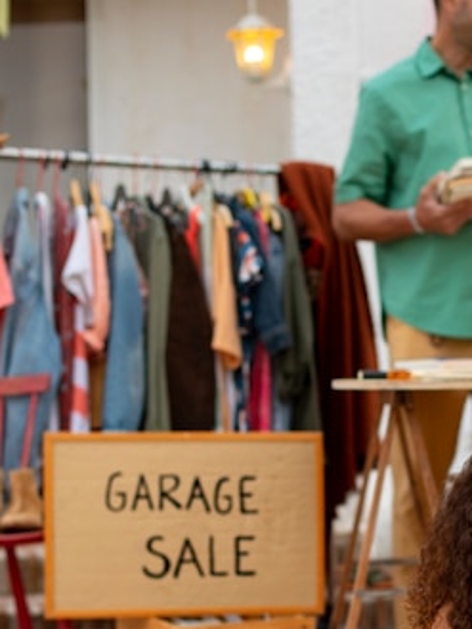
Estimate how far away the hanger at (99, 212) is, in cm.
510.9
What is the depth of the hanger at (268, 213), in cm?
524.0
